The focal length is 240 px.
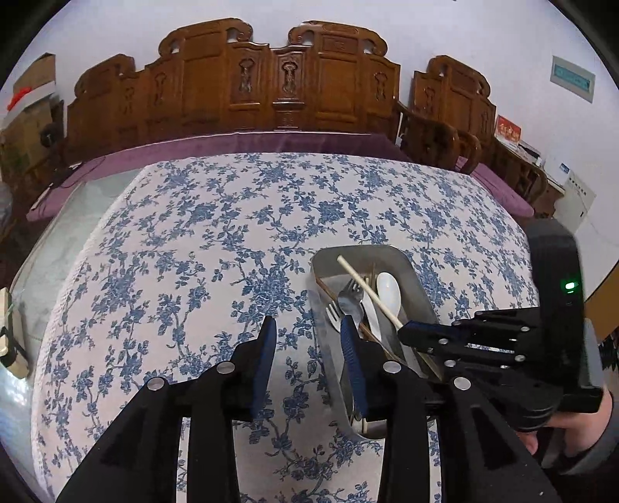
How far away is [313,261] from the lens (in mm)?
263

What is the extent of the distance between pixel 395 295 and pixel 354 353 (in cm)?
21.0

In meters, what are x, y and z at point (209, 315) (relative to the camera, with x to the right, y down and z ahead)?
(-0.119, 0.062, 0.262)

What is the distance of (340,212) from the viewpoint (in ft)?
1.378

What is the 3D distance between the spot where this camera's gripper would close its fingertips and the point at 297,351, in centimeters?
13.0

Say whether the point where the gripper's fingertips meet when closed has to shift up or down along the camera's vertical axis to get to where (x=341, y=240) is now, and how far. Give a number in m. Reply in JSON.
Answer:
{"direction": "up", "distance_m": 0.070}

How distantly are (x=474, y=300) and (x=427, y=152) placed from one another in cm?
78.0

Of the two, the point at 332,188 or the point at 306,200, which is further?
the point at 332,188

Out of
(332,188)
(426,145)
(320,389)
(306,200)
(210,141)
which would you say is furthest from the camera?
(210,141)

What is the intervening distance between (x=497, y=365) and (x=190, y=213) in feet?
1.532

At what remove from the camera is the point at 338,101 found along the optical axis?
1.024 meters

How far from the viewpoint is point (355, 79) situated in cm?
95.8

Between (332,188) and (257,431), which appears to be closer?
(257,431)

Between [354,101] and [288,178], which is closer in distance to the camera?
[288,178]

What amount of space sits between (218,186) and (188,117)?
2.967 feet

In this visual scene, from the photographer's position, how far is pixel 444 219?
0.447 metres

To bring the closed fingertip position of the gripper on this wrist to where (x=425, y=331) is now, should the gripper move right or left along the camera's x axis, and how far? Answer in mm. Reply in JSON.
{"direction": "right", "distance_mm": 96}

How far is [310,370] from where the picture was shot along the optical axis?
23.2cm

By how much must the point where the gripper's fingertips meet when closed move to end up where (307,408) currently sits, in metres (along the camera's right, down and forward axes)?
(-0.001, 0.108, 0.073)

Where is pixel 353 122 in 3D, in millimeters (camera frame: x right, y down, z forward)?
(237, -748, 1092)

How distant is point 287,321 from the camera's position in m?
0.268

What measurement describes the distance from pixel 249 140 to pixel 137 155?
59.3cm

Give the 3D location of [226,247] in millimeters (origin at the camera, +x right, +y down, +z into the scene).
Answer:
(-122, -24, 338)

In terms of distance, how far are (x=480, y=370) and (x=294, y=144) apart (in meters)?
1.015

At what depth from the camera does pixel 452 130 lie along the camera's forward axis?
2.151ft

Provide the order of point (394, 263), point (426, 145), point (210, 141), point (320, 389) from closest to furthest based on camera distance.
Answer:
1. point (320, 389)
2. point (394, 263)
3. point (426, 145)
4. point (210, 141)

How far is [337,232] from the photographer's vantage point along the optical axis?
15.00 inches
